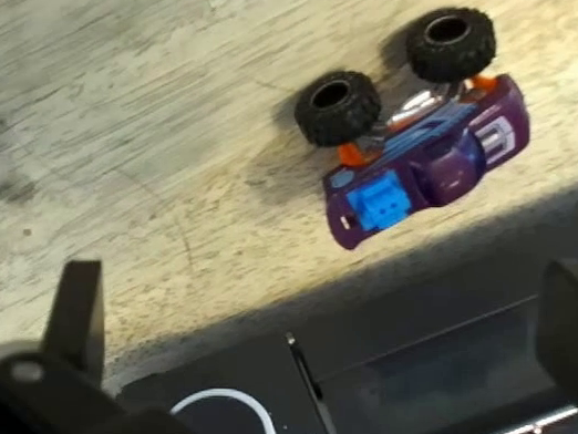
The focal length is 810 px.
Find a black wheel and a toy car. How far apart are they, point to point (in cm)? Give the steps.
Black wheel: pixel (340, 105), depth ~ 26.1 cm
Toy car: pixel (419, 155), depth ~ 24.9 cm
Offset in the image plane ~ 2.7 cm
Depth offset = 26.1 - 24.9 = 1.2 cm
Distance = sqrt(offset in the image plane**2 + depth offset**2) = sqrt(2.7**2 + 1.2**2) = 3.0 cm
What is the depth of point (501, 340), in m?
0.28
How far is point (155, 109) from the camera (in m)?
0.27
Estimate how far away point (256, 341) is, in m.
0.32
